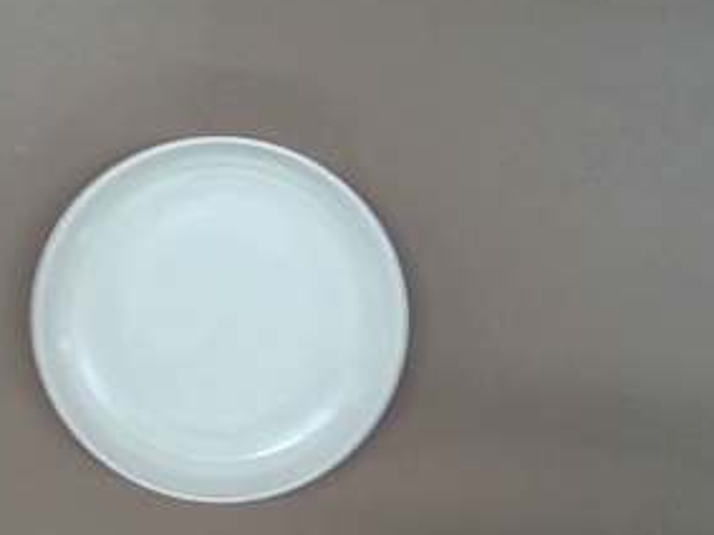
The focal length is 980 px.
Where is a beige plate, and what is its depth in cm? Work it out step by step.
Pixel: (220, 316)
Edge pixels: (31, 320), (409, 320)
Size in the image = 409 − 31 = 378 px
True size ≈ 20.1 cm
Distance = focal length × true size ÷ size in the image = 980 × 20.1 ÷ 378 = 52.1 cm
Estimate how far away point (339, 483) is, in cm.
56.2
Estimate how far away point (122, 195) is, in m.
0.516
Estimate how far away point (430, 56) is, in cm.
50.9
